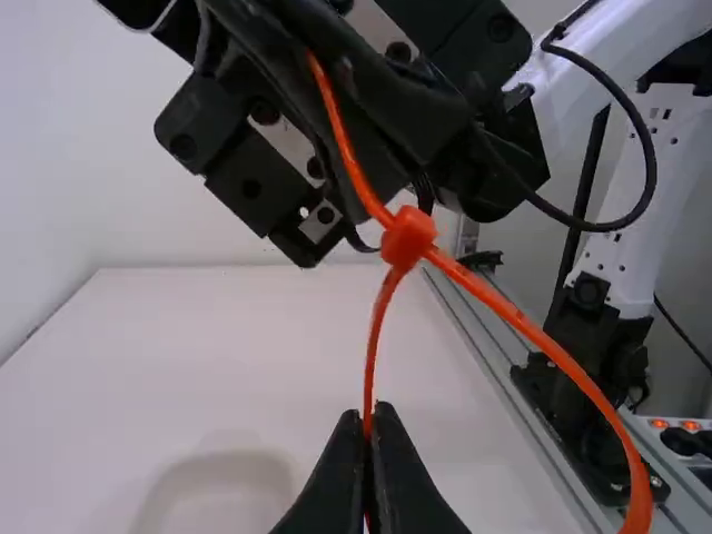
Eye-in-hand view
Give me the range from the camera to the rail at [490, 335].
66.7 cm.
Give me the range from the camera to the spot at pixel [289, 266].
95.3 cm.
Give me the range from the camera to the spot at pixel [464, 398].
56.7 cm.
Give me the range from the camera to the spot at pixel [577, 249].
70.0 cm.
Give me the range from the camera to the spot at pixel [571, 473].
43.3 cm.
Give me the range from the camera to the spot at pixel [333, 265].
97.0 cm.
